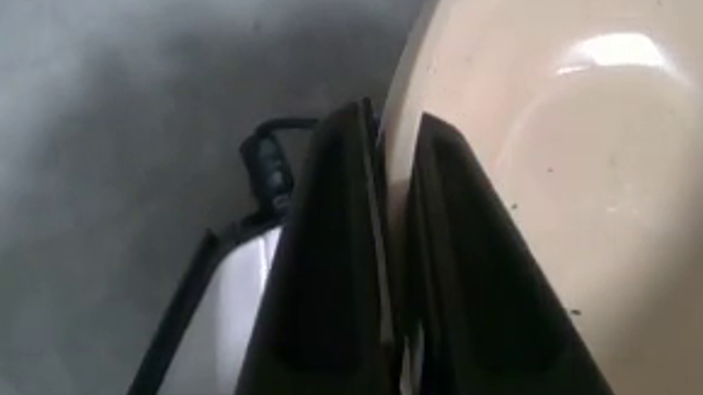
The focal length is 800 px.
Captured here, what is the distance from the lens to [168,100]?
661mm

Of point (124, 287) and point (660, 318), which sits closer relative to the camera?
point (660, 318)

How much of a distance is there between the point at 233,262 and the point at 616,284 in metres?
0.318

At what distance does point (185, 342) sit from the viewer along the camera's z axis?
46.2cm

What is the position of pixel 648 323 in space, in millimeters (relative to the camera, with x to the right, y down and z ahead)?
(61, 26, 165)

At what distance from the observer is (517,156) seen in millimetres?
158

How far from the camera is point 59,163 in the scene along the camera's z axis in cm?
64.9

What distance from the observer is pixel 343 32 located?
2.250 feet

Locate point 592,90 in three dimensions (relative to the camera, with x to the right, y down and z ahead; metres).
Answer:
(0.048, -0.022, 0.160)

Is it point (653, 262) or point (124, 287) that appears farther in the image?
point (124, 287)

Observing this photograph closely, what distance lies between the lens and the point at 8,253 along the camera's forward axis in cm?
65.2

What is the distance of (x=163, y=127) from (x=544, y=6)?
556 millimetres

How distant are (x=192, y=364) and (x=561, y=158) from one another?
0.348 meters

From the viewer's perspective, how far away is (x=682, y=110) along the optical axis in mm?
164

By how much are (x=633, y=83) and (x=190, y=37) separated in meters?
0.543

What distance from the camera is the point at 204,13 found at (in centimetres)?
65.6

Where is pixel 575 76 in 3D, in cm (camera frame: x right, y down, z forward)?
(4.5, -2.4, 15.8)

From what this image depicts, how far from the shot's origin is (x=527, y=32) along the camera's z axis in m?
0.145

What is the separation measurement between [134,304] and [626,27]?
596 mm
